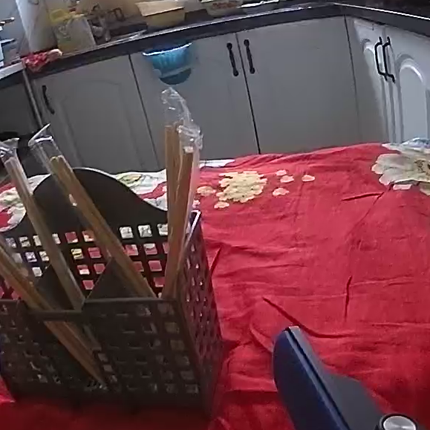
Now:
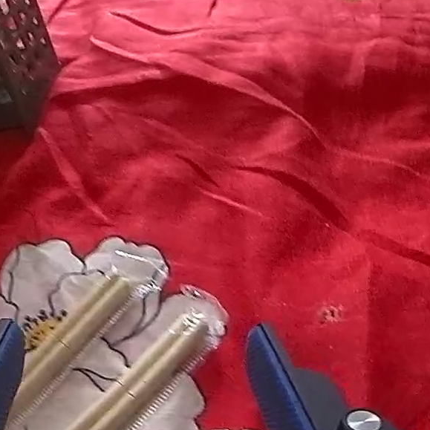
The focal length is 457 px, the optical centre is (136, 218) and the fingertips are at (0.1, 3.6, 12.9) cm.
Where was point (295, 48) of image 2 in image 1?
[413, 365]
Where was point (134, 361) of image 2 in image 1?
out of view
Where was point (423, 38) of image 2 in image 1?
out of view
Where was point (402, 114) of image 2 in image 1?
out of view
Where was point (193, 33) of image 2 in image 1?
[336, 341]
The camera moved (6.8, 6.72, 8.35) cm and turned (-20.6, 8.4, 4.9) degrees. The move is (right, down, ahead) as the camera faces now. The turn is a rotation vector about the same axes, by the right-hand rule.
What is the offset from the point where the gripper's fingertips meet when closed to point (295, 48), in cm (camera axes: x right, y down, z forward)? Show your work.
In image 1: (413, 365)
Lens distortion: too large to triangulate
Depth by eye ≈ 20.5 cm
Right of the camera ≈ 7.9 cm
Down from the camera ≈ -8.4 cm
From the fingertips = (right, down, depth) - fingertips = (7.9, -8.4, 20.5) - (0.1, 3.6, 12.9) = (7.8, -12.0, 7.6) cm
Between the fingers? no
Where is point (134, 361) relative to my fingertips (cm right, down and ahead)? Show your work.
In image 1: out of view, so can't triangulate
Depth by eye ≈ 13.9 cm
Right of the camera ≈ -0.1 cm
Down from the camera ≈ 4.5 cm
From the fingertips = (right, down, depth) - fingertips = (-0.1, 4.5, 13.9) - (0.1, 3.6, 12.9) = (-0.2, 0.9, 1.0) cm
Between the fingers? maybe
